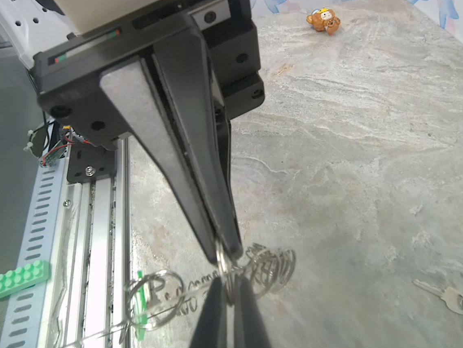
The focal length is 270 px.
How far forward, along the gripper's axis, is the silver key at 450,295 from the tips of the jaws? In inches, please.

5.5 in

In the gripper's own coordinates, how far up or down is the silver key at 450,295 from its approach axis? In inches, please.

7.9 in down

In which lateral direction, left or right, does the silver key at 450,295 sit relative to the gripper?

Right

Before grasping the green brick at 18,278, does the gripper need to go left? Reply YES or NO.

YES

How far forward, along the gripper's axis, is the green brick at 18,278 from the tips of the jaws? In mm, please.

148 mm

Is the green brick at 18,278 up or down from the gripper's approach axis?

Down

